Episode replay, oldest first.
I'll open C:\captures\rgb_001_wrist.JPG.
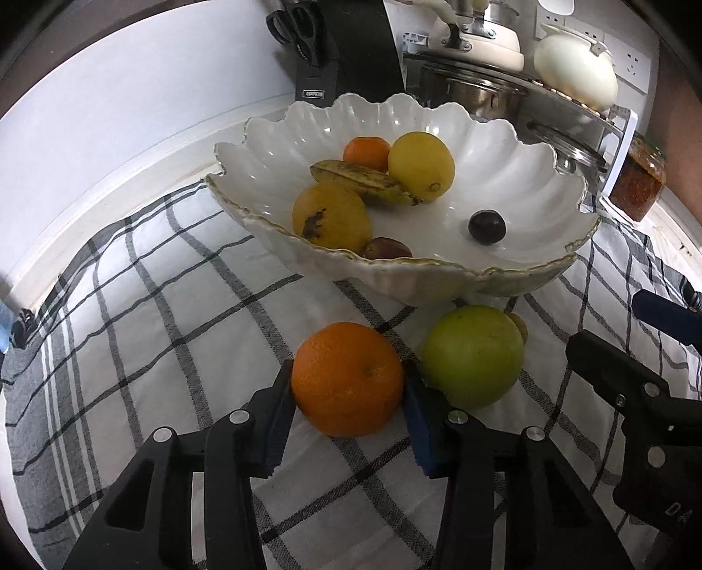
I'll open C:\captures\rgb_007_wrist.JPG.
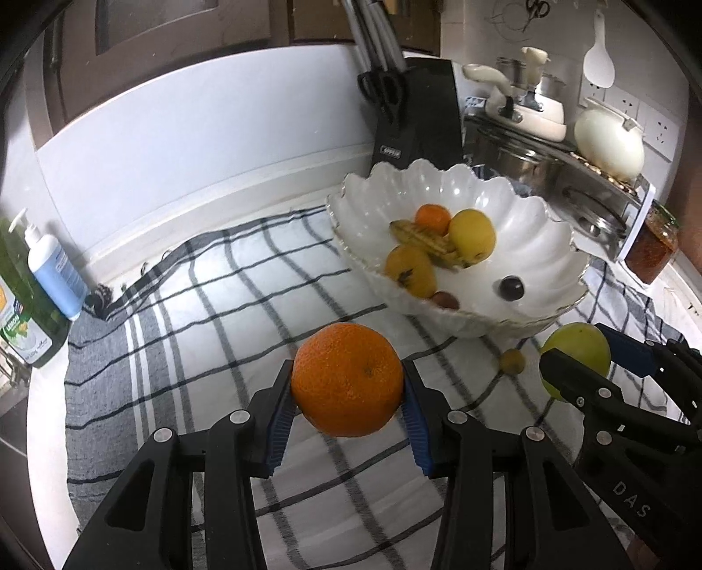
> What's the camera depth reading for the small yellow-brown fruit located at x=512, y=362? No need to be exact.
19 cm
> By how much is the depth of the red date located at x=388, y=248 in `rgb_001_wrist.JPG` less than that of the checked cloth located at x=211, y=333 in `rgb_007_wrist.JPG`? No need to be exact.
10 cm
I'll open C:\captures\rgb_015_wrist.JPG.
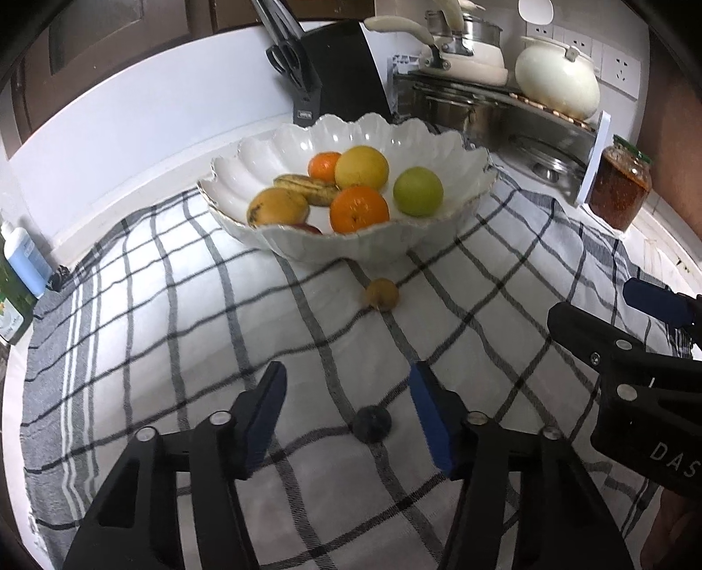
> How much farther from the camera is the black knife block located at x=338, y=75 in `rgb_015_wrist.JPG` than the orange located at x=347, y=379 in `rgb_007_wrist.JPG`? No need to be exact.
20 cm
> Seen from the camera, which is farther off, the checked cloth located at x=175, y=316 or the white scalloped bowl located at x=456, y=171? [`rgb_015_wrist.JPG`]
The white scalloped bowl
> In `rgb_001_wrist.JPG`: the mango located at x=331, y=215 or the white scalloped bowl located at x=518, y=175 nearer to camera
The mango
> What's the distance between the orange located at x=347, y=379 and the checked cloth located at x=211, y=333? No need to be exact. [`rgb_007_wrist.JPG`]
20 cm
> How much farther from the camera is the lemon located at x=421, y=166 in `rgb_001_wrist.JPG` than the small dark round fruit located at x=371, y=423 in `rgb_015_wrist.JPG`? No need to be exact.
5 cm
